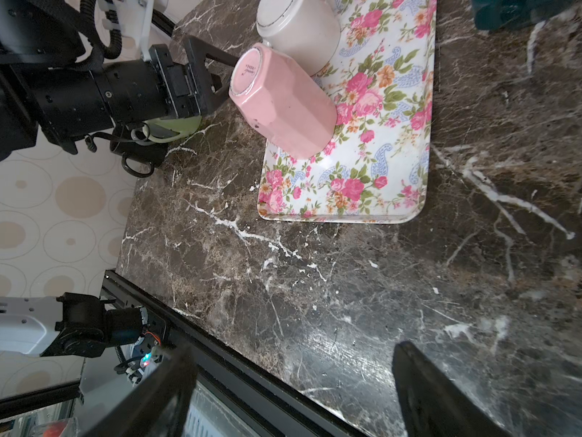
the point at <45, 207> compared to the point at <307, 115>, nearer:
point at <307, 115>
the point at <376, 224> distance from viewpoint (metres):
0.25
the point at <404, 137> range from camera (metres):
0.24
